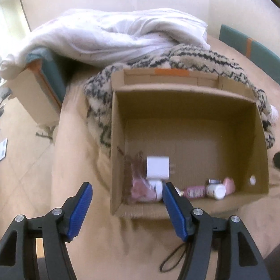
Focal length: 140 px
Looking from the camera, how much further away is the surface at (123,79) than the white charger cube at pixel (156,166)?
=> 97 millimeters
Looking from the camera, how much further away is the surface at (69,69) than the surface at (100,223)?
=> 270 millimeters
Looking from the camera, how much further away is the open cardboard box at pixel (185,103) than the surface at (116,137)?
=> 37 millimeters
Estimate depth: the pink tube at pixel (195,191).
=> 242 millimeters
